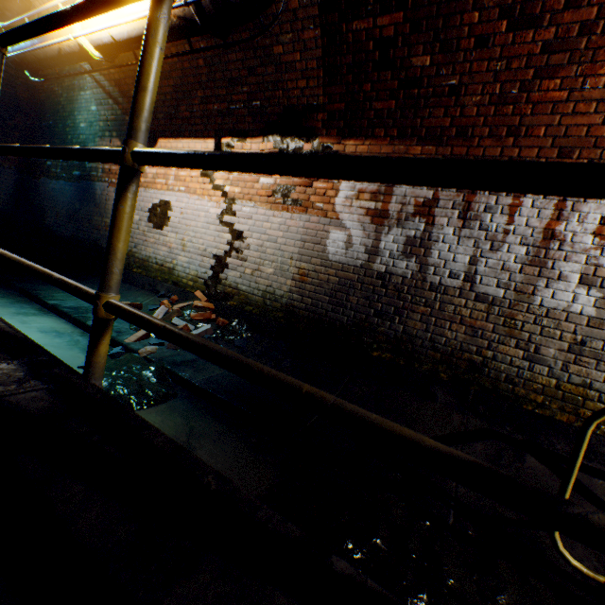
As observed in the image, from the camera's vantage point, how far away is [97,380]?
970 millimetres

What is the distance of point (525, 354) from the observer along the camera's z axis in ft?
9.93

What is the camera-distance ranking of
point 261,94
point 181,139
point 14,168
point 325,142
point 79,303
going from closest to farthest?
point 325,142
point 261,94
point 79,303
point 181,139
point 14,168

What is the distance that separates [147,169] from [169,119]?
1.07 m

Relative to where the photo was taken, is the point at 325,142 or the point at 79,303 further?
the point at 79,303

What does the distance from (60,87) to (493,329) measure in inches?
434

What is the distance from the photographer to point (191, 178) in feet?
17.4

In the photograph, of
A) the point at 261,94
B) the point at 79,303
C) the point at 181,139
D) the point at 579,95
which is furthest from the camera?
the point at 181,139

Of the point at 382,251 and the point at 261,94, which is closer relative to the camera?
the point at 382,251

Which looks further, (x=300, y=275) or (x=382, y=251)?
(x=300, y=275)

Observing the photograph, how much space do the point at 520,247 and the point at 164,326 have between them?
347 cm

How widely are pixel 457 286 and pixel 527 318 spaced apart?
711 mm

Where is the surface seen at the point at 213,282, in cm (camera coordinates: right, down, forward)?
(-148, -34, 500)

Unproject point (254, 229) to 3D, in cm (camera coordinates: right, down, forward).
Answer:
(-73, -113, 465)

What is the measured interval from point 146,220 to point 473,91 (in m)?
5.56

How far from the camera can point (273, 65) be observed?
3.96 meters

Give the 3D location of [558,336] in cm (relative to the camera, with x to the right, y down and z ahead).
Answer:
(246, 32, 291)

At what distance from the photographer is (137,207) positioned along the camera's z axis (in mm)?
6051

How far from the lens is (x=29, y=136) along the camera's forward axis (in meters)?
8.39

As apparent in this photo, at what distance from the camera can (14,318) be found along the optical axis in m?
4.02

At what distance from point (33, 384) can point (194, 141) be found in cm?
535

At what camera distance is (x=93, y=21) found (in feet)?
11.4

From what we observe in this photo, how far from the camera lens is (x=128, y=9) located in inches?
125
